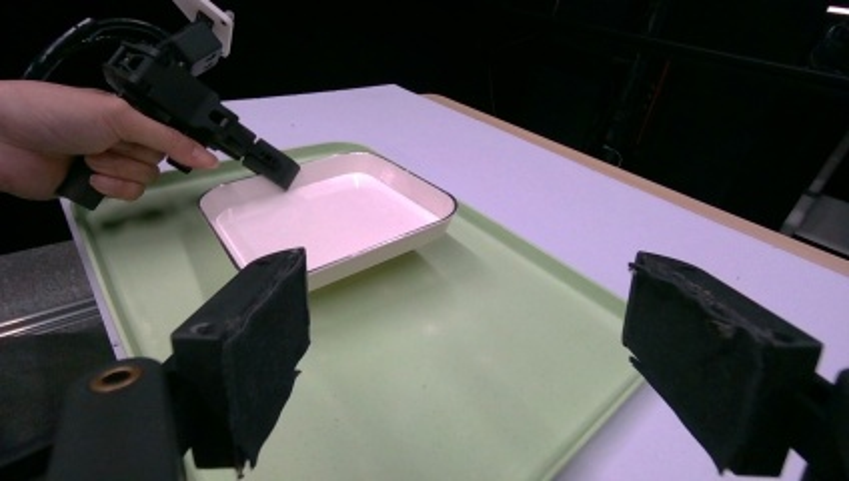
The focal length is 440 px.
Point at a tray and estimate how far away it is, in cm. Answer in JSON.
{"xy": [357, 211], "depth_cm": 34.9}
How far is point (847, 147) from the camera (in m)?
1.29
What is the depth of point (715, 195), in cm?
155.9
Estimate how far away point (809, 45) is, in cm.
113.4
